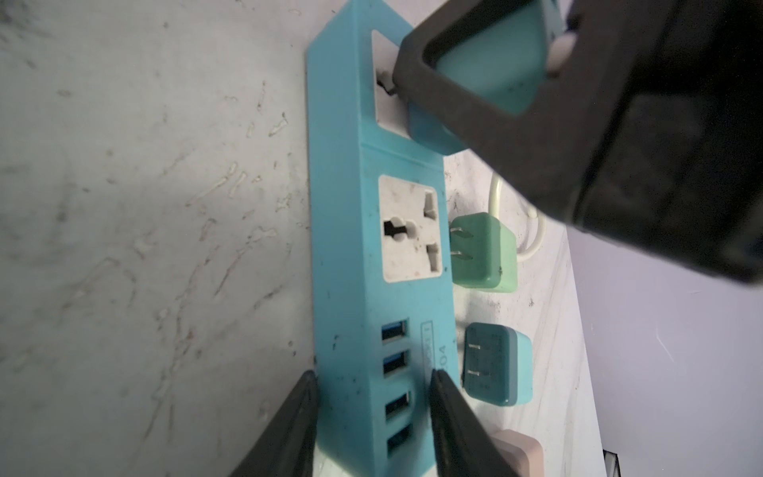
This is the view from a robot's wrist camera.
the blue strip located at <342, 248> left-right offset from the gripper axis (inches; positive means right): -0.4
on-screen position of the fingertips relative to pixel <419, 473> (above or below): above
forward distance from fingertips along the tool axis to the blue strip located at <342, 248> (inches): 0.7
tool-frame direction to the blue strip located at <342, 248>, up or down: up
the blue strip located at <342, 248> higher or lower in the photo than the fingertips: higher
